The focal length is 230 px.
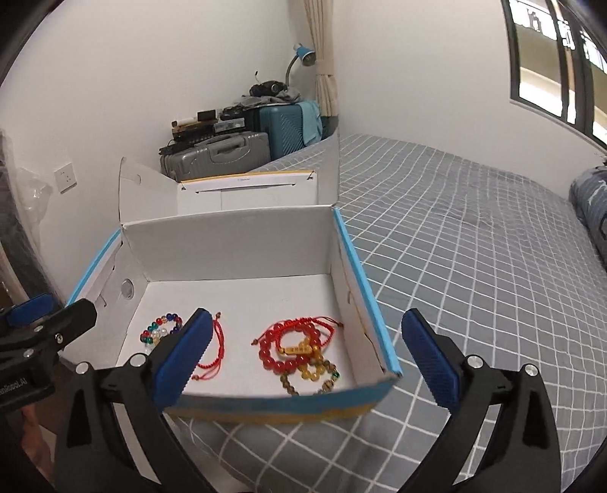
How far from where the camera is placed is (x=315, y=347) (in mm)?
238

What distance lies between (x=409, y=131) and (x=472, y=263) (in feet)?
3.07

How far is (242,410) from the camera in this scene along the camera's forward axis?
14.3 cm

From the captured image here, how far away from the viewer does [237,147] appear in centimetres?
86.0

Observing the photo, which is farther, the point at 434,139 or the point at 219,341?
the point at 434,139

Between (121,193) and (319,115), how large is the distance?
110.5 centimetres

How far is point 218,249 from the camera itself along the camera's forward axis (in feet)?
1.07

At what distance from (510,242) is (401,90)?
36.88 inches

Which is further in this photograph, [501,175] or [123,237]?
[501,175]

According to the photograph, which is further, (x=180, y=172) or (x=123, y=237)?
(x=180, y=172)

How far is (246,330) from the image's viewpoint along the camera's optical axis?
286 mm

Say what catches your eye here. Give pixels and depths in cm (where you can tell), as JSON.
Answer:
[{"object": "box", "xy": [228, 243], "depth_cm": 32.2}, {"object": "grey checked bed", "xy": [474, 266], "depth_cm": 38.9}, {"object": "red bead bracelet", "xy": [268, 359]}]

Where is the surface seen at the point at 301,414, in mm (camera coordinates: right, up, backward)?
(-8, -140, -159)

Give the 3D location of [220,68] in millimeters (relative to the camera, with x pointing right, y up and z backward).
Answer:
(-435, 872, -827)

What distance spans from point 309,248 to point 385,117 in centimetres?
109.9

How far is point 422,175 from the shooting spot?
2.692 ft

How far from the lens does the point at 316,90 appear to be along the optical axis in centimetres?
107.4

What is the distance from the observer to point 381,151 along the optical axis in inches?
38.97
